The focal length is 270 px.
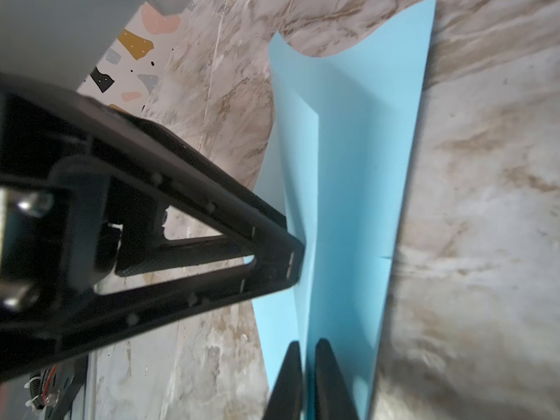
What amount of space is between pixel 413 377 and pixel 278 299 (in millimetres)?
59

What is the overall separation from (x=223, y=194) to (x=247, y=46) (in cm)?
21.1

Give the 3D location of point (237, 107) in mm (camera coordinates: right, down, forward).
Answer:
(-33, -77, 222)

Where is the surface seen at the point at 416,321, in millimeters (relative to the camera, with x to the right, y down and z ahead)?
(41, 31, 80)

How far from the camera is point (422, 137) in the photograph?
95 mm

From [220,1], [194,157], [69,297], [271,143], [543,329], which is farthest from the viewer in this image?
[220,1]

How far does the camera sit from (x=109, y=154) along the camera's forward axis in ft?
0.234

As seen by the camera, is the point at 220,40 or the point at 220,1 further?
the point at 220,1

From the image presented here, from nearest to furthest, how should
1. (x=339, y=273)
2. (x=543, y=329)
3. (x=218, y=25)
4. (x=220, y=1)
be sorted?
1. (x=543, y=329)
2. (x=339, y=273)
3. (x=218, y=25)
4. (x=220, y=1)

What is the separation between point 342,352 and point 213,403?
0.080 metres

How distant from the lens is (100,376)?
25.8cm

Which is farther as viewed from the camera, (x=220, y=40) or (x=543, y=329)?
(x=220, y=40)

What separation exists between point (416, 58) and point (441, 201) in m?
0.057

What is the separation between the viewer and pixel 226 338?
0.145 meters

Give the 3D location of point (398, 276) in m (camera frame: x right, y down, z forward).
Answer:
(0.039, 0.020, 0.088)

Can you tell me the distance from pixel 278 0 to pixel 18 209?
23.6 cm

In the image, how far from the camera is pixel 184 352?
171mm

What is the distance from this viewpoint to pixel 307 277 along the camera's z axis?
0.104 meters

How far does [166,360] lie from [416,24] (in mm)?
218

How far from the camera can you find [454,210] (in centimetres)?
8.0

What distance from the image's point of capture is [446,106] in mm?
91

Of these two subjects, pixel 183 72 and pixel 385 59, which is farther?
pixel 183 72

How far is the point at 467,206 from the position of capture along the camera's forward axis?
7.8 centimetres
